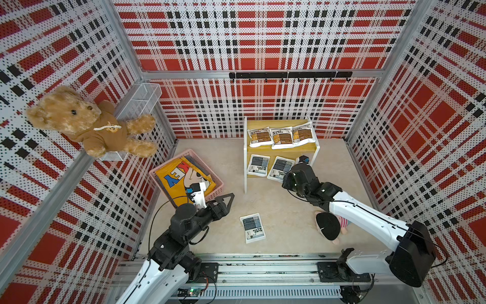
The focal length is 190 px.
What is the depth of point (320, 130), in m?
1.247
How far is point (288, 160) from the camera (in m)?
0.868
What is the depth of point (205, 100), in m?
1.059
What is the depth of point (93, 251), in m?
0.646
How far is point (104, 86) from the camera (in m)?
0.712
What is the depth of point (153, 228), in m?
0.872
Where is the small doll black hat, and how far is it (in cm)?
(329, 227), 77.8 cm
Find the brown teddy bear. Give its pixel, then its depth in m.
(99, 128), 0.556 m
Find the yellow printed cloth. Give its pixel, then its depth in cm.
(175, 177), 95.3 cm
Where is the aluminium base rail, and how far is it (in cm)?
(316, 276), 74.7 cm
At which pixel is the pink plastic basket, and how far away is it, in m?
(189, 154), 1.089 m
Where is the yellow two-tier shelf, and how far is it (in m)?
(272, 145), 0.730 m
